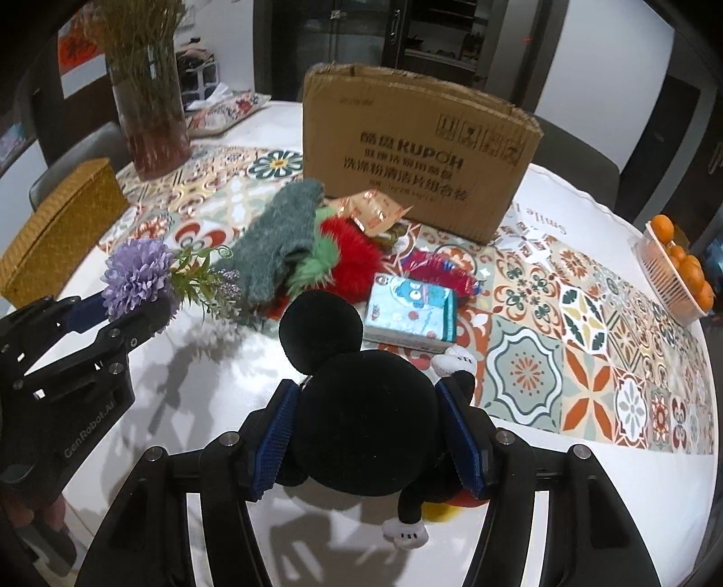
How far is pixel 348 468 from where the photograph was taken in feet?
0.30

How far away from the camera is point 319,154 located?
26.5cm

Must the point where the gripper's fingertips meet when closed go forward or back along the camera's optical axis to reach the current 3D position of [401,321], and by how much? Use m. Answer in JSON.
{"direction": "forward", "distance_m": 0.074}

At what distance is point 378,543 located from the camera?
140 millimetres

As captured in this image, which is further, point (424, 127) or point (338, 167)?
point (338, 167)

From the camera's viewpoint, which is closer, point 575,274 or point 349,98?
point 349,98

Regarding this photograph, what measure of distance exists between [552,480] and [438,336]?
0.474ft

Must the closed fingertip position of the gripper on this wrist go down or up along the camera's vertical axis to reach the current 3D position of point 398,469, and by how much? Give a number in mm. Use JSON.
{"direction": "down", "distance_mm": 22}

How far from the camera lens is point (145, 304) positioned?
121 mm

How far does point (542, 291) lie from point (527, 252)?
0.208 ft

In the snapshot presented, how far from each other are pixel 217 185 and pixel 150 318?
0.955ft

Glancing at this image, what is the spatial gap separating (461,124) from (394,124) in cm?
6.1

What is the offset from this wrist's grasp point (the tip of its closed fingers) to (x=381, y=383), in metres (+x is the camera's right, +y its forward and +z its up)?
(0.004, -0.031, 0.011)

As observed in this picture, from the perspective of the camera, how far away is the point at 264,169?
35.3cm

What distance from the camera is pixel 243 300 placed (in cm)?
19.3

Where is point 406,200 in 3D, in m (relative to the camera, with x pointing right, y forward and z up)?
(0.044, 0.284, 0.120)

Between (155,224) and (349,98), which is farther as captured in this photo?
(155,224)

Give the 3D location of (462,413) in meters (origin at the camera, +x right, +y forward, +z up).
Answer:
(0.033, 0.087, -0.035)

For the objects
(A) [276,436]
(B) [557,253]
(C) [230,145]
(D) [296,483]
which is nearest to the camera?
(A) [276,436]

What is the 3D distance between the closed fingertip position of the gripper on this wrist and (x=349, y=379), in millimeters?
32

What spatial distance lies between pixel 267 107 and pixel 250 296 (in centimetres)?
63.5

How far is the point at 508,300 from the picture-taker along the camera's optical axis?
261mm

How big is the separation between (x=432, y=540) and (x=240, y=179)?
45.7cm

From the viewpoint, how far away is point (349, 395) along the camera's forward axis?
9.7 centimetres

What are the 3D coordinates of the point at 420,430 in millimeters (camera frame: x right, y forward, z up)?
(20, 93, -43)

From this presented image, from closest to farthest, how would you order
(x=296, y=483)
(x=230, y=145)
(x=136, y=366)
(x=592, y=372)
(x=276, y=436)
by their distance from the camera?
(x=276, y=436) → (x=296, y=483) → (x=136, y=366) → (x=592, y=372) → (x=230, y=145)

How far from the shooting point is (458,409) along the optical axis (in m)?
0.09
